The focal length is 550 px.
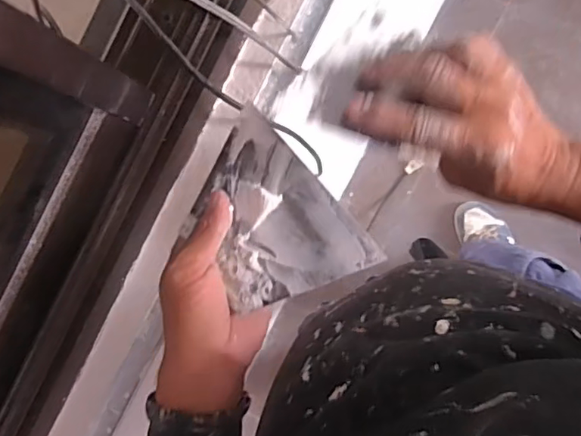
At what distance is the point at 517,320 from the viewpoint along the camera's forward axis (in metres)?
0.347

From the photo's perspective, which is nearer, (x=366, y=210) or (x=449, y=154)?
(x=449, y=154)

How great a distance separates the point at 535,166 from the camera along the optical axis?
0.349m

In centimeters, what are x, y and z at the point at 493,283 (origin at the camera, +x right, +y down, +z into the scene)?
(14.5, 4.7, 39.5)

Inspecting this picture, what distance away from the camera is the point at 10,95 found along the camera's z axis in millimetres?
346

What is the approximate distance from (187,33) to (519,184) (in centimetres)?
30.5

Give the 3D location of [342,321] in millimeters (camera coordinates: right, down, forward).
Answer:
(36, 72, 385)

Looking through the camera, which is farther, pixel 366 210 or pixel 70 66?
pixel 366 210

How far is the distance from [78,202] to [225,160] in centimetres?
16.3

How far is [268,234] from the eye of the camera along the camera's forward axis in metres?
0.382

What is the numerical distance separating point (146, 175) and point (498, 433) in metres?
0.371

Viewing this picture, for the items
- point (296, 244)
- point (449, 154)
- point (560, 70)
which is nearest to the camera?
point (449, 154)

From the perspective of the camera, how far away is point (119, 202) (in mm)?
500

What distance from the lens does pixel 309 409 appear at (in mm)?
336

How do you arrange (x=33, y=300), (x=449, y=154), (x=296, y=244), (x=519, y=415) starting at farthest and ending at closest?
(x=33, y=300) > (x=296, y=244) > (x=449, y=154) > (x=519, y=415)

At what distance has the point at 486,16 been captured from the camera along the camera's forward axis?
56.79 inches

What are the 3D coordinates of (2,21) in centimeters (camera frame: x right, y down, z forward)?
(-15.9, -10.8, 30.5)

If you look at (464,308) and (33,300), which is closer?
(464,308)

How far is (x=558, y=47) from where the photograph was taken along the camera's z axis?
140.4 cm

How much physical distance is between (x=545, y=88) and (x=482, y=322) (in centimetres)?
128.6

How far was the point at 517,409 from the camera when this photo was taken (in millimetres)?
240

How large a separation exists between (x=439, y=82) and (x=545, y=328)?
0.543 feet

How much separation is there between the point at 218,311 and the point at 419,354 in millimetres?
134
